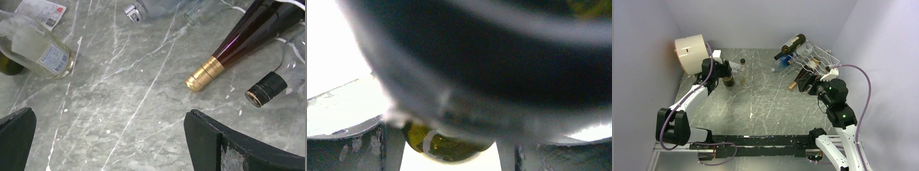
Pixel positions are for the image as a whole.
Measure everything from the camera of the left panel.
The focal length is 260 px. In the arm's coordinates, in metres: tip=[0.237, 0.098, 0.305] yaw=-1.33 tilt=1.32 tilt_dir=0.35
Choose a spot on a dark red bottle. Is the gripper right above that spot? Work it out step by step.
Dark red bottle: pixel (250, 24)
Where the gripper would land: (193, 169)
Error right in the image ≈ 0.117 m
Error up in the image ≈ 0.199 m
Image right, in the arm's axes = (cos(yaw), sin(yaw)) = (cos(-1.33), sin(-1.33)) = (0.238, -0.971)
Image up, in the arm's axes = (-sin(yaw), cos(yaw)) = (0.971, 0.238)
Move = error right × image right + error up × image up = 0.117 × (0.238, -0.971) + 0.199 × (0.971, 0.238) = (0.221, -0.066) m
Goal = tip + move = (0.237, 0.098) + (0.221, -0.066) = (0.458, 0.032) m
Length of the move = √(0.221² + (-0.066)²) = 0.231 m
Lined up (within 0.02 m)? 0.231 ≥ 0.02, so no
